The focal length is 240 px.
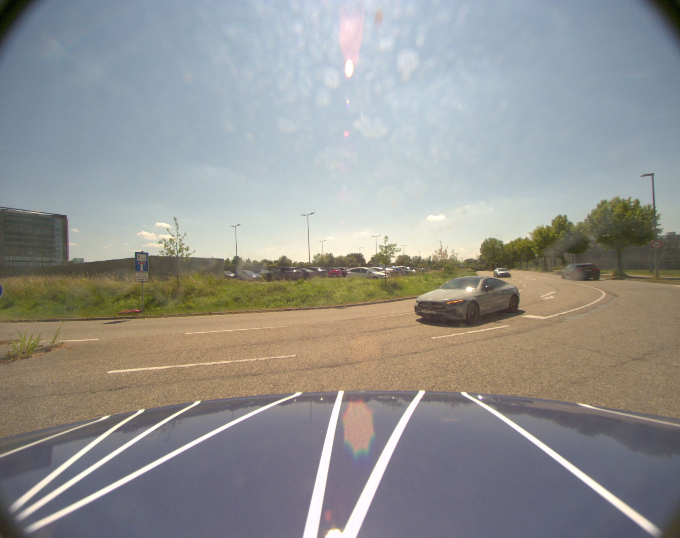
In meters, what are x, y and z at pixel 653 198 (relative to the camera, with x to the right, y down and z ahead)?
(23.74, -5.57, 18.18)

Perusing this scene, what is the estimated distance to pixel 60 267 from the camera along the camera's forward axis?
82.4ft

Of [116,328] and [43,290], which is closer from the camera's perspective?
[116,328]

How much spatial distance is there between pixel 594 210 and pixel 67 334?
130ft

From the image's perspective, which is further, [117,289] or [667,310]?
[117,289]

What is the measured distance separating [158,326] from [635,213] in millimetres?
36365

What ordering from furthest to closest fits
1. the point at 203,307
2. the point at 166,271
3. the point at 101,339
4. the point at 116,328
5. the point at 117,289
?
the point at 166,271, the point at 117,289, the point at 203,307, the point at 116,328, the point at 101,339

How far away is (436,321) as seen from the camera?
8.50 meters

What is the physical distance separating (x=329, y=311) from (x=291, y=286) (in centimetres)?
433

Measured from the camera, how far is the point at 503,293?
27.9 ft

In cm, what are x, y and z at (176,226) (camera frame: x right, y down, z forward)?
(-931, -257, 1349)

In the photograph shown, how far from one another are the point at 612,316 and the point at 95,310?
21955 millimetres

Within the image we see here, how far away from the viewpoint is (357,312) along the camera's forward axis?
38.1 feet

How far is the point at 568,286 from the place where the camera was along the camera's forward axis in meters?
19.6

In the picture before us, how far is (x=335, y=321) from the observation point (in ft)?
30.5

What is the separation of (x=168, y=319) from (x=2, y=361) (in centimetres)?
599

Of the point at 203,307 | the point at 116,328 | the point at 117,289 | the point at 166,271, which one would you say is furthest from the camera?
the point at 166,271

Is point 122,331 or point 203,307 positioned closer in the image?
point 122,331

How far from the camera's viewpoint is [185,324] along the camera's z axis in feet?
32.3

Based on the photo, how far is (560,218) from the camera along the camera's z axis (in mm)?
36936

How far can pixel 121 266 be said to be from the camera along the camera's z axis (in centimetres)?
1843

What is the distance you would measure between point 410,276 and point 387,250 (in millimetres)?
11308

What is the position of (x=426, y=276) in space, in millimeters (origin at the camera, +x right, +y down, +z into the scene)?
(9527, 565, 26639)
